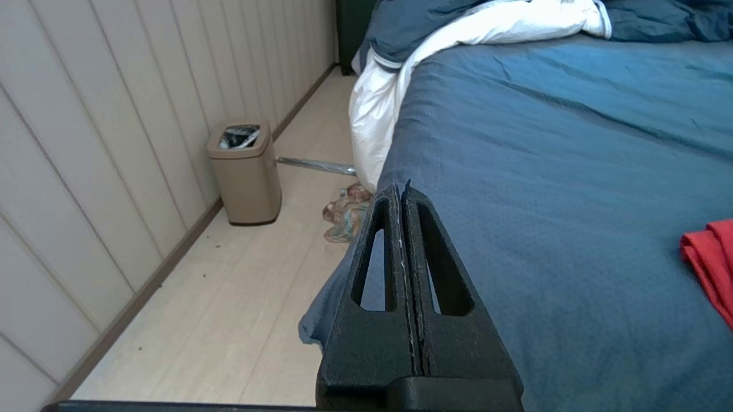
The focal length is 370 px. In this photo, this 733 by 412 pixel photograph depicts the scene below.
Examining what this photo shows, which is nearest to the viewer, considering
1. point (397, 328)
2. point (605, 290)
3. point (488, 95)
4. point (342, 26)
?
point (397, 328)

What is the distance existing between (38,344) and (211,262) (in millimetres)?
361

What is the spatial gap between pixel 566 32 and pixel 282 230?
0.846m

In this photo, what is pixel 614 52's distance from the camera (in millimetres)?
763

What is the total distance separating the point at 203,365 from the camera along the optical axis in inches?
29.75

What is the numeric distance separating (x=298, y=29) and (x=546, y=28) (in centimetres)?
104.7

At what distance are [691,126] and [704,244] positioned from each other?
12.12 inches

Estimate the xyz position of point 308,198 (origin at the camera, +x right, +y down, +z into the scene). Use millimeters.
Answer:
(-162, -45, 1149)

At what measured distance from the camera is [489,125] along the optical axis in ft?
1.735

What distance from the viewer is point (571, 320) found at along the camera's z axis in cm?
33.0

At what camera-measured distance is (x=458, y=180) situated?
1.376 feet

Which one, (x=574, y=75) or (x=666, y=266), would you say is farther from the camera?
(x=574, y=75)

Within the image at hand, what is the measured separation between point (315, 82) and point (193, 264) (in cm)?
116.9

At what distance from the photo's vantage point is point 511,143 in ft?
1.599

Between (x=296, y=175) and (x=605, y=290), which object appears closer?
(x=605, y=290)

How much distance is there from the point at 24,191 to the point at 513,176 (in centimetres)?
75.3

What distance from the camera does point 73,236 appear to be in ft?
2.300

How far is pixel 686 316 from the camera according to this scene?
318mm

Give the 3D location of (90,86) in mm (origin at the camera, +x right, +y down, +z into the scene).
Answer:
(-507, -240, 698)

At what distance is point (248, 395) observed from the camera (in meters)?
0.715

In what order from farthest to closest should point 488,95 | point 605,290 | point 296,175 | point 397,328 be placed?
point 296,175
point 488,95
point 605,290
point 397,328

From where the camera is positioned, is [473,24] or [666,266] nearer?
[666,266]

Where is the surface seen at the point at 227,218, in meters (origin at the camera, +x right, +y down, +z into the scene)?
(-0.387, 0.015, 1.081)
